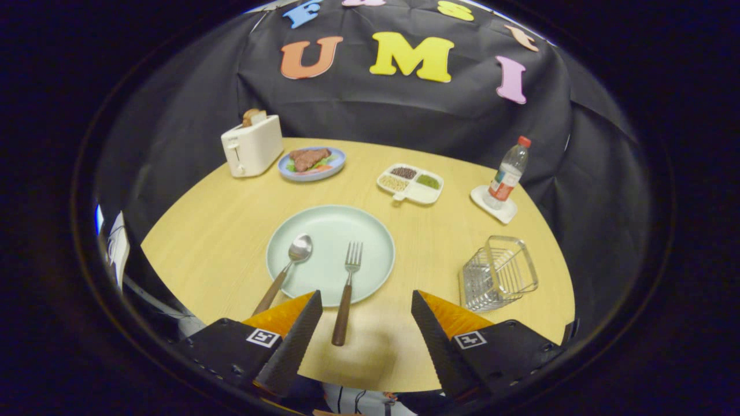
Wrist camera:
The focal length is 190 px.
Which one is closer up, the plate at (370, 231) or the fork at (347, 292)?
the fork
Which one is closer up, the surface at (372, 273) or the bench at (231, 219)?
the surface at (372, 273)
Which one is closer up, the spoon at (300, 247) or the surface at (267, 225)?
the spoon at (300, 247)
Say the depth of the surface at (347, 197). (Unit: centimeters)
43.8 centimeters
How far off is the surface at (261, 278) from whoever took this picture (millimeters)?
239 millimeters
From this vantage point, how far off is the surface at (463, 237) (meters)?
0.349 meters
